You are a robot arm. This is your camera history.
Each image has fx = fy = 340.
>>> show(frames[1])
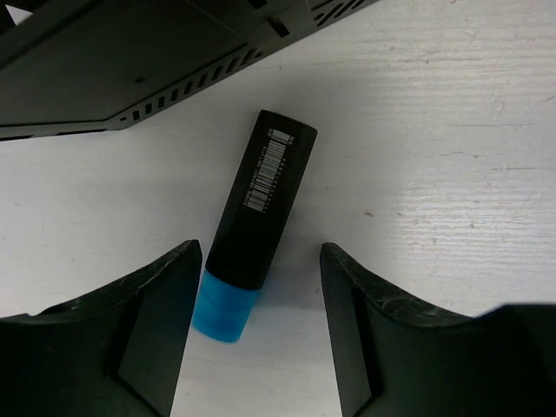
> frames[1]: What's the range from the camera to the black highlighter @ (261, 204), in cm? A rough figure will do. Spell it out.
Thirteen centimetres.
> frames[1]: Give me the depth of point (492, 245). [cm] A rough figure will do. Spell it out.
Fourteen centimetres.
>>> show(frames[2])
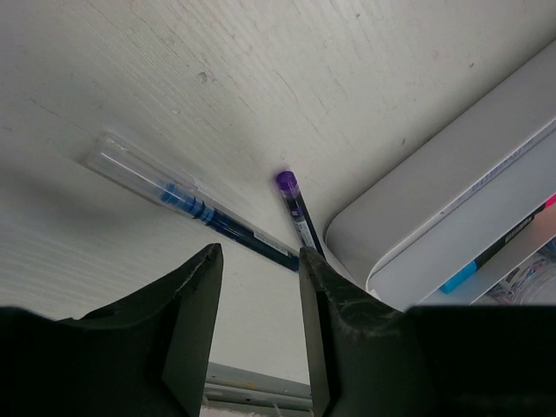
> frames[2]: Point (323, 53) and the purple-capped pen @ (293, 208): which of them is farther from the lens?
The purple-capped pen @ (293, 208).
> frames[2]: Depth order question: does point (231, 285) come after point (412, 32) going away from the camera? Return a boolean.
True
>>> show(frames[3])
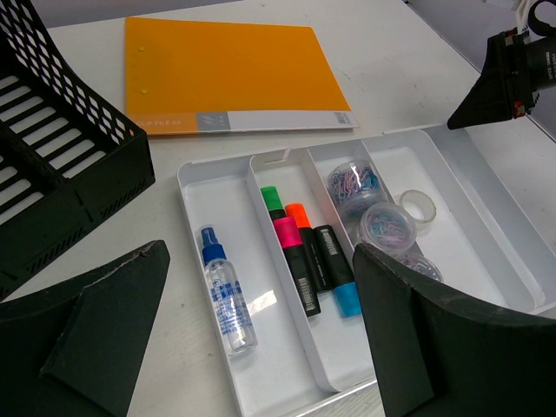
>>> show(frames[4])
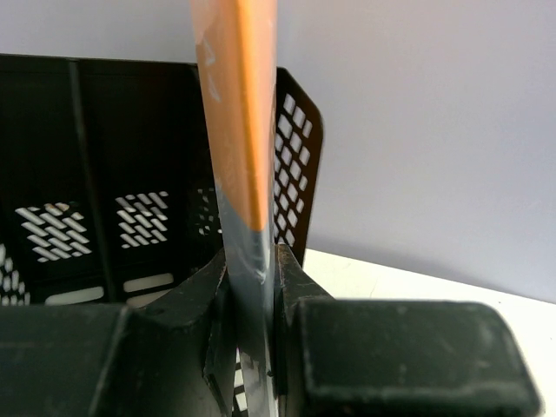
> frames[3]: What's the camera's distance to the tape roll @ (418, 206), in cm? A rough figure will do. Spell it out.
Forty-five centimetres.
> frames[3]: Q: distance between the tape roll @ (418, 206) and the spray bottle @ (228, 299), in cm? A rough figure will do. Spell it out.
Twenty-nine centimetres.
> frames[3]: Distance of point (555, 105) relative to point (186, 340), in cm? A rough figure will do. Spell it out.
Seventy-four centimetres.
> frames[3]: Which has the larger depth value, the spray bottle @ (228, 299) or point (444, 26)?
Point (444, 26).
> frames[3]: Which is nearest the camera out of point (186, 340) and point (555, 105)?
Point (186, 340).
